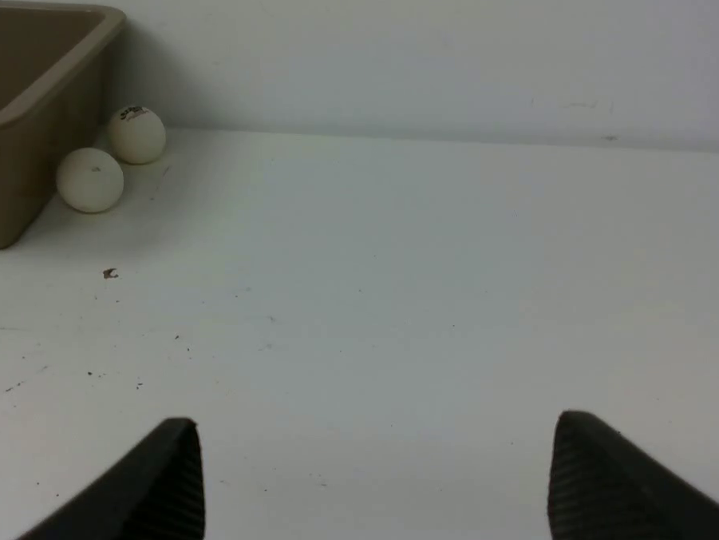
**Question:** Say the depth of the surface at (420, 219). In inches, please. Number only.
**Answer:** 18.9

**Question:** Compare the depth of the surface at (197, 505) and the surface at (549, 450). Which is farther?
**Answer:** surface at (549, 450)

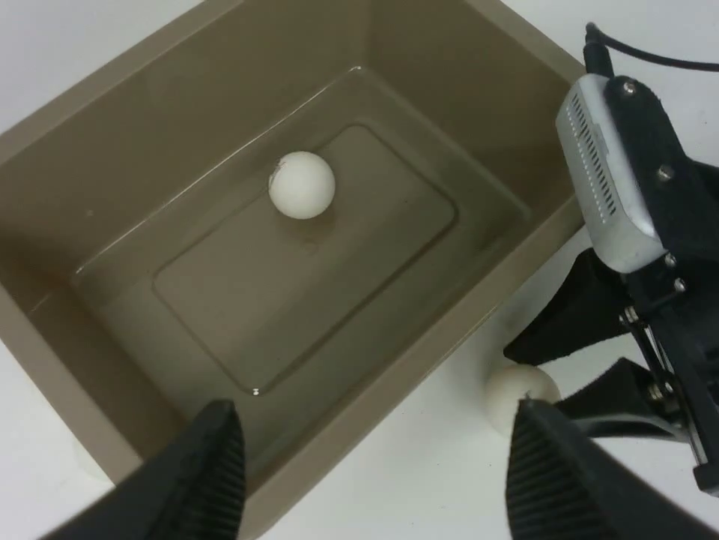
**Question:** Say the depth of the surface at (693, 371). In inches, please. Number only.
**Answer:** 9.8

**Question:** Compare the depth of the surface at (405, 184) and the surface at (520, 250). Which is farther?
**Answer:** surface at (405, 184)

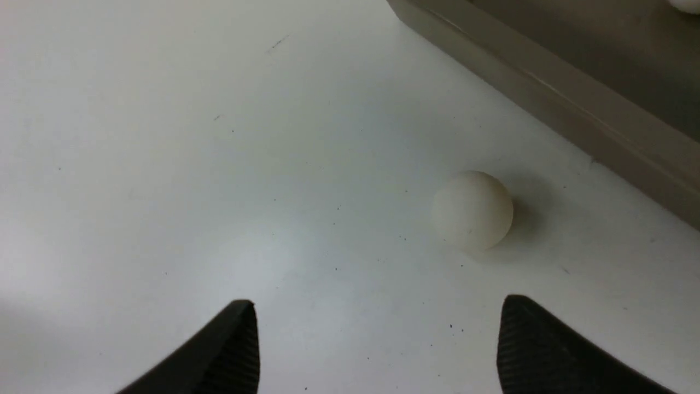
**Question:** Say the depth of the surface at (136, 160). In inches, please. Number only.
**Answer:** 13.8

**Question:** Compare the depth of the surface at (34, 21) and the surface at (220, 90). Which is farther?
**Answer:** surface at (34, 21)

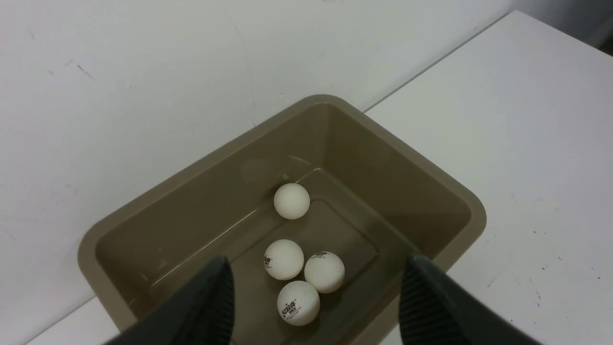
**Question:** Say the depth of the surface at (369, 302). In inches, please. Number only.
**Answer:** 16.8

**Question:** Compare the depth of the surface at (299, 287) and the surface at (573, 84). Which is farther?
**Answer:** surface at (573, 84)

